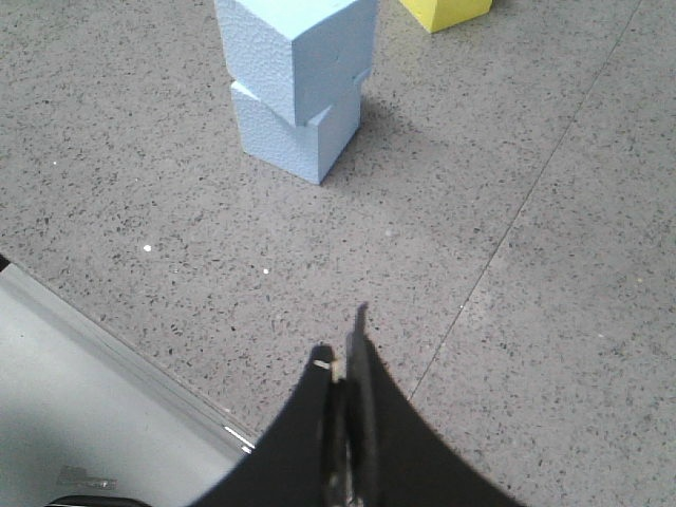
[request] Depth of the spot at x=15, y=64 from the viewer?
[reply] 39.0 centimetres from the camera.
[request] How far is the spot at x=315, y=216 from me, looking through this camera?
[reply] About 33.2 centimetres from the camera.
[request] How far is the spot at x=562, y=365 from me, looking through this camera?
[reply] Around 28.8 centimetres.
